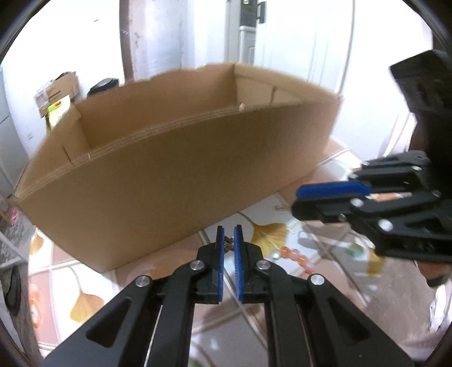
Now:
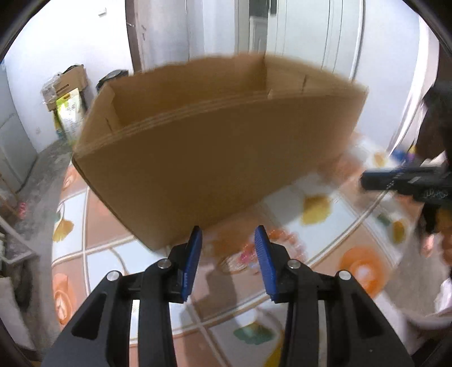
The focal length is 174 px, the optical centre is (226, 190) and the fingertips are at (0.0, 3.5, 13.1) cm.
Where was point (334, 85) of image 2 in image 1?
[303, 95]
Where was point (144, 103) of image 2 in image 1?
[111, 122]
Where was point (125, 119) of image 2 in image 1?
[94, 138]
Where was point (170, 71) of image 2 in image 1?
[135, 90]
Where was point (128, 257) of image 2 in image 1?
[83, 276]
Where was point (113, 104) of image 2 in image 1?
[77, 127]
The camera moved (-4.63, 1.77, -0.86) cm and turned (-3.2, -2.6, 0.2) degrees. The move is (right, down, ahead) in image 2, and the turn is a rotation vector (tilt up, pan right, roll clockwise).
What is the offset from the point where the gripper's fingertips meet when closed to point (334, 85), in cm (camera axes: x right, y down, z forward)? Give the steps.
Match in image 1: (303, 95)
Lens distortion: too large to triangulate
Depth by eye ≈ 18.0 cm
Right of the camera ≈ 15.4 cm
Down from the camera ≈ -14.9 cm
Offset = (right, down, depth) − fingertips = (15.4, -14.9, 18.0) − (0.0, 3.5, 13.1) = (15.4, -18.4, 4.9) cm
Between the fingers? no
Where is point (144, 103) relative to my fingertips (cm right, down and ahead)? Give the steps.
Match in image 1: (111, 122)
Lens distortion: too large to triangulate
Depth by eye ≈ 22.2 cm
Right of the camera ≈ -12.5 cm
Down from the camera ≈ -13.3 cm
Offset = (right, down, depth) − fingertips = (-12.5, -13.3, 22.2) − (0.0, 3.5, 13.1) = (-12.5, -16.8, 9.1) cm
Between the fingers? no
